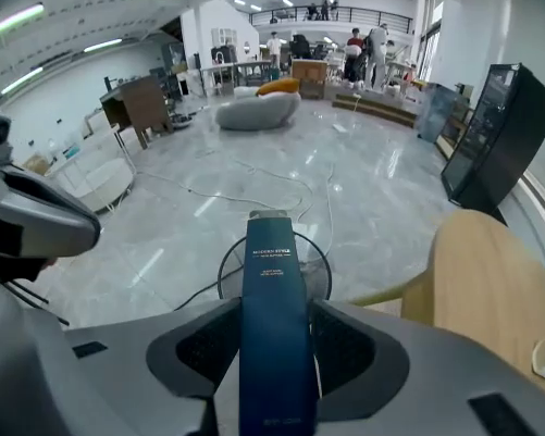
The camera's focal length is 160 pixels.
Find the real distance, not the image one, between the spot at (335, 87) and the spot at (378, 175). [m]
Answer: About 2.85 metres.
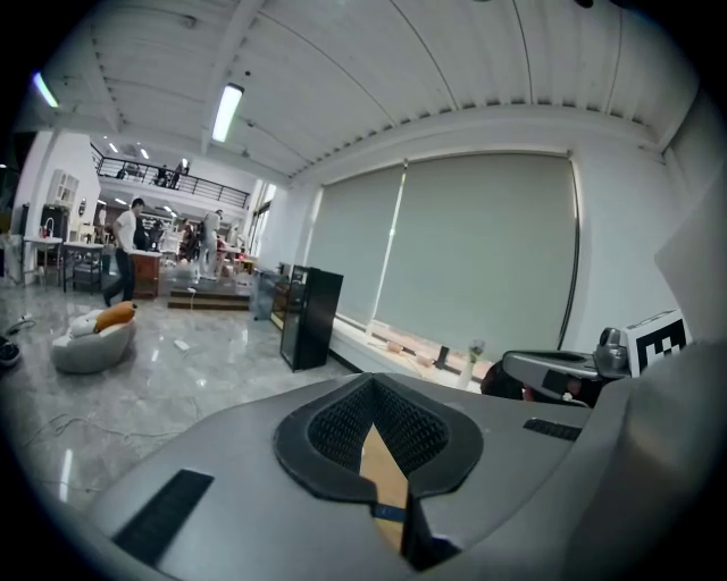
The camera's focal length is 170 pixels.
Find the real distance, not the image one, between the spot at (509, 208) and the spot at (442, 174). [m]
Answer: About 0.76 metres.
